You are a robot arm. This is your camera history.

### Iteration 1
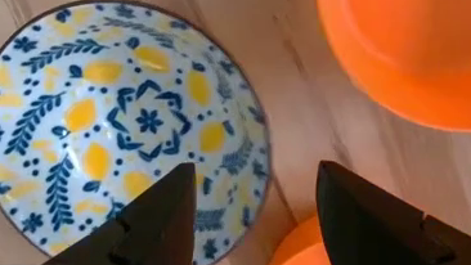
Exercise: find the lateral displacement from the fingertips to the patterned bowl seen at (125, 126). 0.060 meters left

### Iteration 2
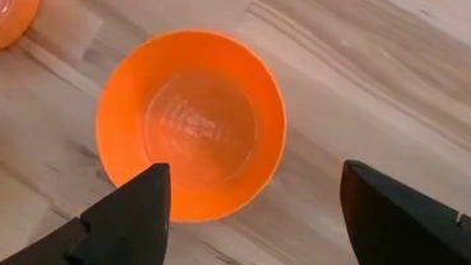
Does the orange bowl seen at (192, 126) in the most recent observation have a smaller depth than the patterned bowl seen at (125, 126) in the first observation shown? no

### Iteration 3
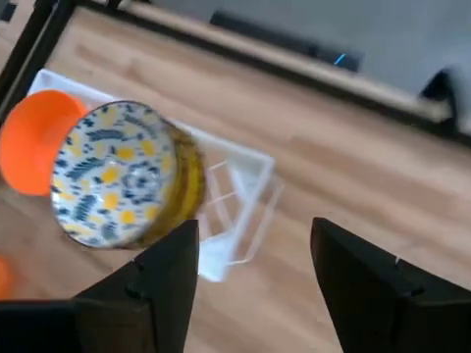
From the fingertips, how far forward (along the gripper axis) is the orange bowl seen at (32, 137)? 0.277 meters
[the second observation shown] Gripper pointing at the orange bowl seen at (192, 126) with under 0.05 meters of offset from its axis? no
